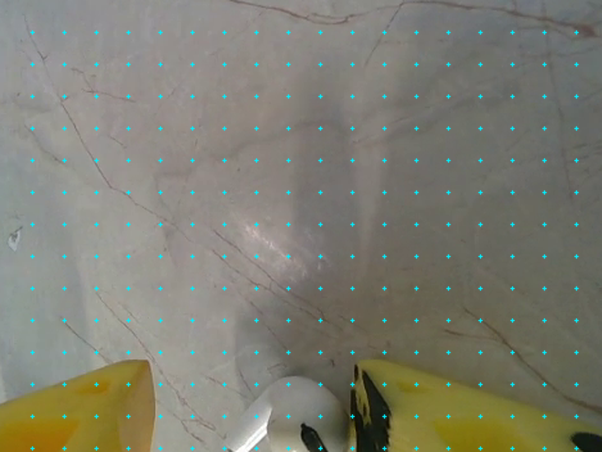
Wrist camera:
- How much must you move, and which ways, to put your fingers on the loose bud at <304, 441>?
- 0.010m to the right, 0.009m down, 0.005m back
